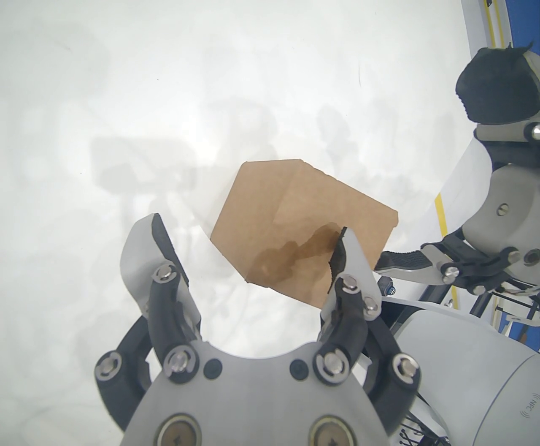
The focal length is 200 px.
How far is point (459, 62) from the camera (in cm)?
32.2
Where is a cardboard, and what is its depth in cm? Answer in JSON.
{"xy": [282, 218], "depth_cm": 11.9}
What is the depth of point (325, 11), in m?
0.18
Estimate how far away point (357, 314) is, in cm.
7.3
